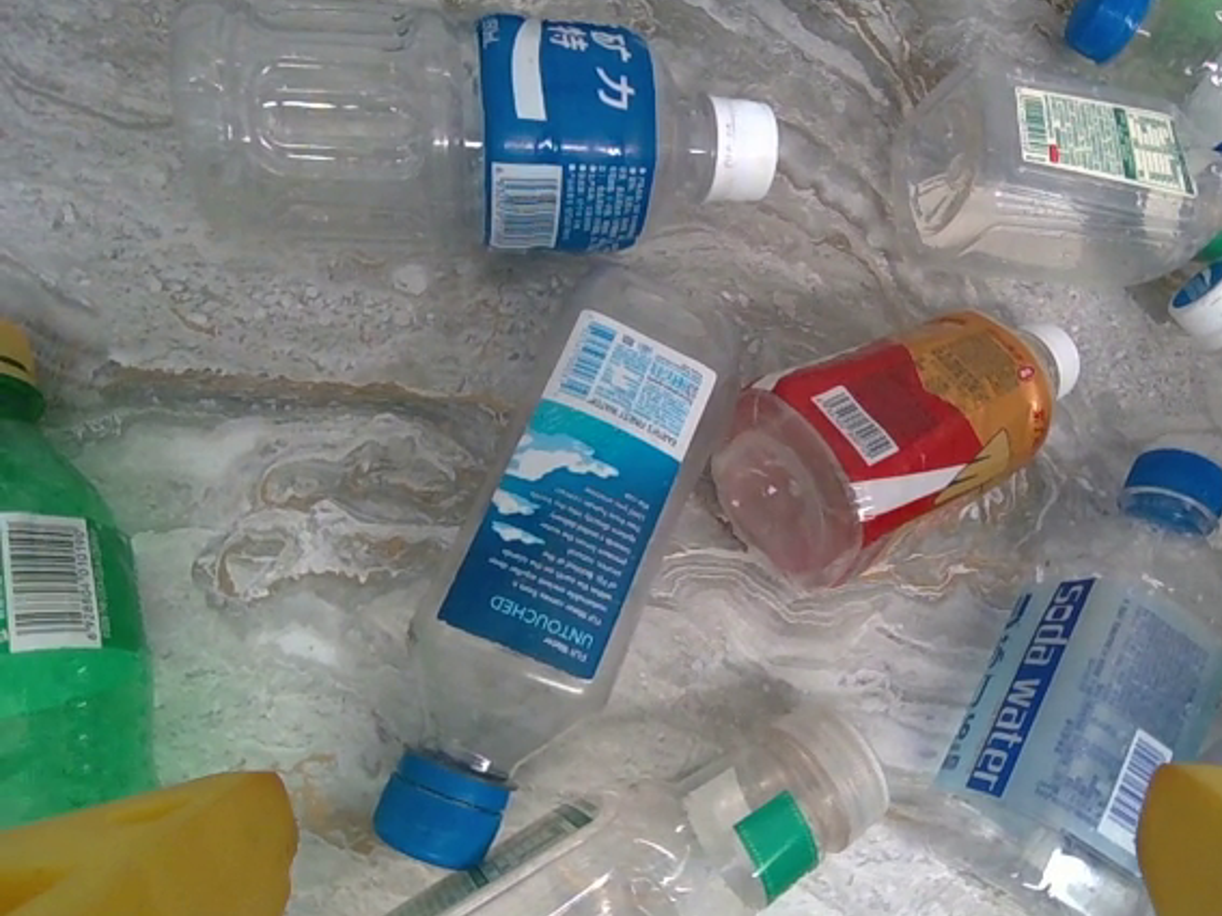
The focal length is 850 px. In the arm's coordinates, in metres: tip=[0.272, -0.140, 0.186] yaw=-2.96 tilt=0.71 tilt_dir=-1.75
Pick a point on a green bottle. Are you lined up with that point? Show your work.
Green bottle: at (74, 654)
Going straight down, the gripper lands at: (564, 742)
Offset right in the picture ~ -0.106 m
Offset up in the picture ~ 0.020 m
Picture right, in the arm's axes = (cos(yaw), sin(yaw)) = (cos(-2.96), sin(-2.96)) = (-0.984, -0.181)
Picture up, in the arm's axes = (-sin(yaw), cos(yaw)) = (0.181, -0.984)
Move = offset right * picture right + offset up * picture up = -0.106 * (-0.984, -0.181) + 0.020 * (0.181, -0.984) = (0.108, 0.000) m
New position = tip + move = (0.272, -0.140) + (0.108, 0.000) = (0.380, -0.140) m
Length of the move = sqrt(0.108**2 + 0.000**2) = 0.108 m
Lined up (within 0.02 m)? 0.108 >= 0.02, so no
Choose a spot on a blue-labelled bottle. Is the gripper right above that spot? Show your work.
Blue-labelled bottle: at (524, 621)
Going straight down, the gripper lands at: (564, 742)
Offset right in the picture ~ -0.012 m
Offset up in the picture ~ 0.029 m
Picture right, in the arm's axes = (cos(yaw), sin(yaw)) = (cos(-2.96), sin(-2.96)) = (-0.984, -0.181)
Picture up, in the arm's axes = (-sin(yaw), cos(yaw)) = (0.181, -0.984)
Move = offset right * picture right + offset up * picture up = -0.012 * (-0.984, -0.181) + 0.029 * (0.181, -0.984) = (0.017, -0.026) m
New position = tip + move = (0.272, -0.140) + (0.017, -0.026) = (0.289, -0.166) m
Length of the move = sqrt(0.017**2 + (-0.026)**2) = 0.031 m
Lined up (within 0.02 m)? 0.031 >= 0.02, so no
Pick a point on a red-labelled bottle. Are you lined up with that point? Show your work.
Red-labelled bottle: at (854, 442)
Going straight down, the gripper lands at: (564, 742)
Offset right in the picture ~ 0.071 m
Offset up in the picture ~ 0.075 m
Picture right, in the arm's axes = (cos(yaw), sin(yaw)) = (cos(-2.96), sin(-2.96)) = (-0.984, -0.181)
Picture up, in the arm's axes = (-sin(yaw), cos(yaw)) = (0.181, -0.984)
Move = offset right * picture right + offset up * picture up = 0.071 * (-0.984, -0.181) + 0.075 * (0.181, -0.984) = (-0.056, -0.087) m
New position = tip + move = (0.272, -0.140) + (-0.056, -0.087) = (0.216, -0.227) m
Length of the move = sqrt((-0.056)**2 + (-0.087)**2) = 0.103 m
Lined up (within 0.02 m)? 0.103 >= 0.02, so no
